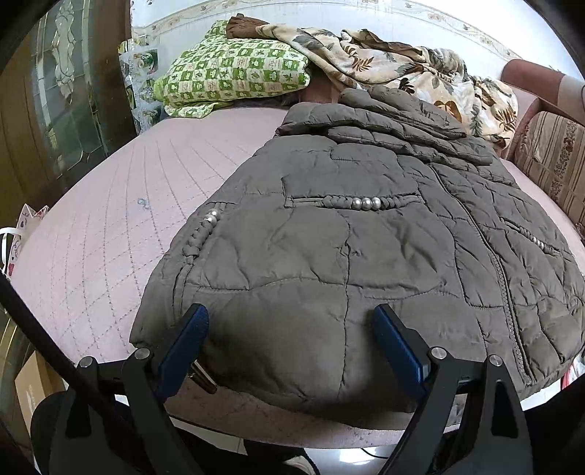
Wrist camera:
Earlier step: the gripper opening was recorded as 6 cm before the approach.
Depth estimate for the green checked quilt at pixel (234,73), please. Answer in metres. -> Roughly 0.490 metres
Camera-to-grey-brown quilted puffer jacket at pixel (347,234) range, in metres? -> Roughly 0.158 metres
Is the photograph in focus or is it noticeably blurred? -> It is in focus.
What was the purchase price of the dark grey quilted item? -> The photograph cannot show its price.
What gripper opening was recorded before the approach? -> The recorded gripper opening was 6 cm.
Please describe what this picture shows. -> A dark grey quilted item is spread out on a bed with a pale pink cover, with a green patterned textile and a floral textile towards the back and dark gripper parts in the foreground.
